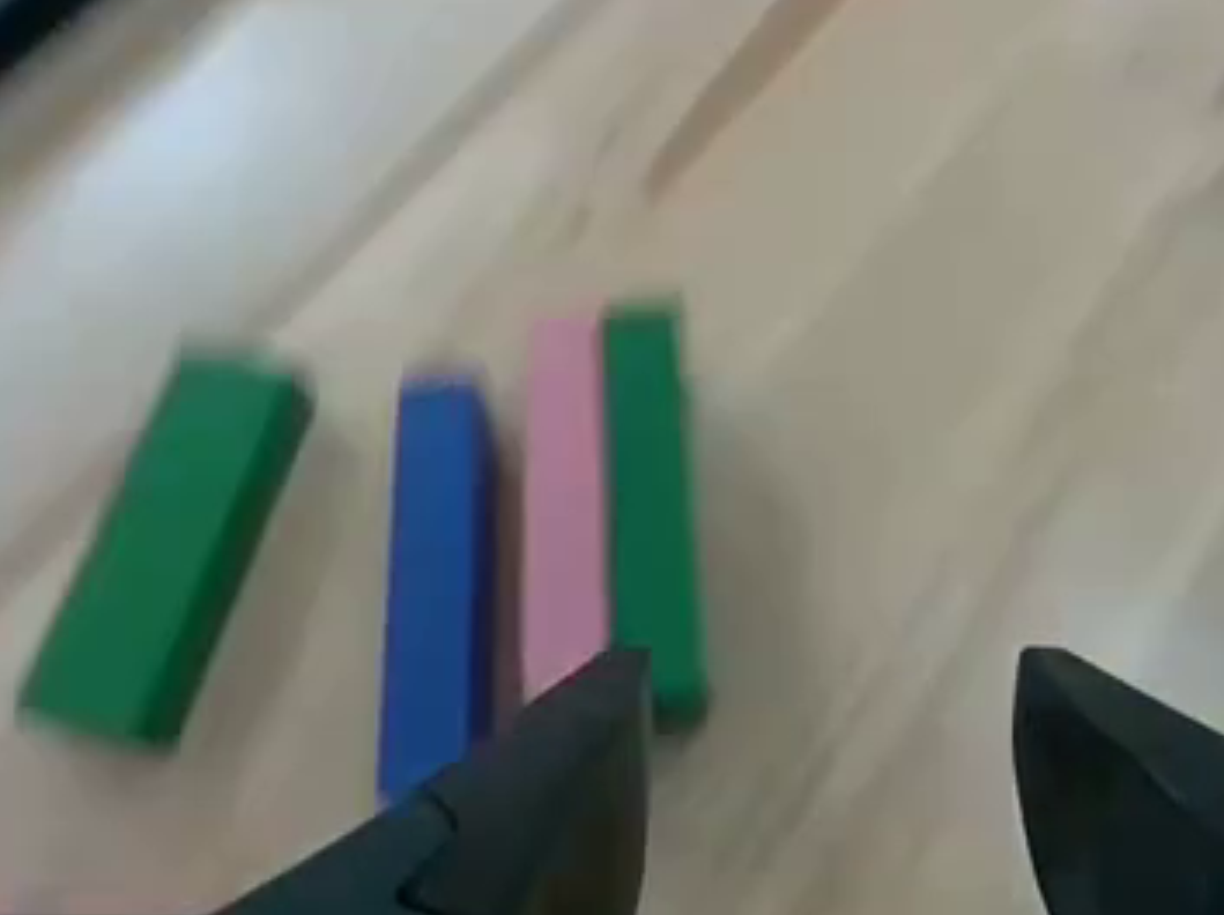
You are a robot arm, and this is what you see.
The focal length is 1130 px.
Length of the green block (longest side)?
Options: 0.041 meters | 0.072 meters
0.072 meters
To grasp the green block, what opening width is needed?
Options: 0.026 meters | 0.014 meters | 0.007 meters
0.026 meters
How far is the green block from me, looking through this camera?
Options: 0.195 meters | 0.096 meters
0.195 meters
